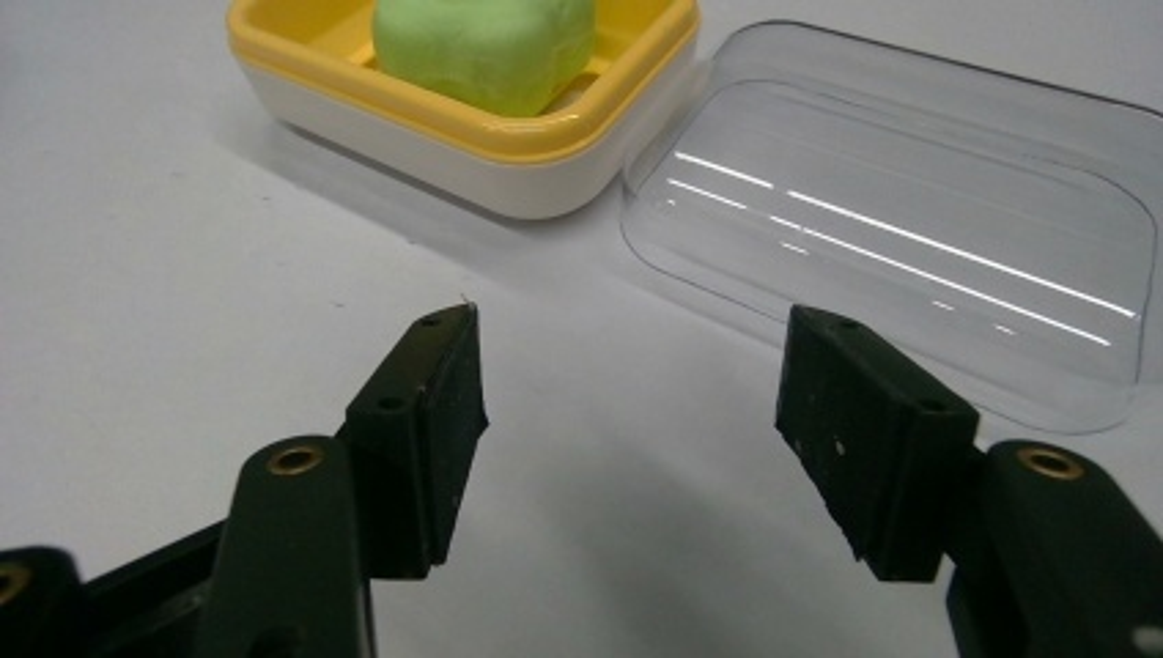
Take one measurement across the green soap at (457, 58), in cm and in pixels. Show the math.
Real size ≈ 6.2 cm
Edge pixels: (379, 58), (588, 58)
Apparent size = 588 - 379 = 209 px
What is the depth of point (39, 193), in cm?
19.3
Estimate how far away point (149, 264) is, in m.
0.172
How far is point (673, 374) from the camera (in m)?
0.144
